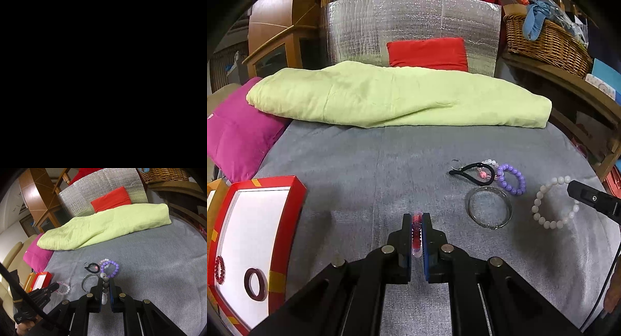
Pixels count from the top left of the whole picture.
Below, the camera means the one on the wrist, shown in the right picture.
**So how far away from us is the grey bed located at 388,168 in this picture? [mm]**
242

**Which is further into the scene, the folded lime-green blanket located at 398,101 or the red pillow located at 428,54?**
red pillow

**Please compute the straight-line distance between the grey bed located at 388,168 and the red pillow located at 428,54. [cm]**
71.3

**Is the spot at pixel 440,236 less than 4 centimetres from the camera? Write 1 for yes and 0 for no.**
0

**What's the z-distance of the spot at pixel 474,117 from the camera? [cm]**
33.0

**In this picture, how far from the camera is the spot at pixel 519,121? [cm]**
33.5

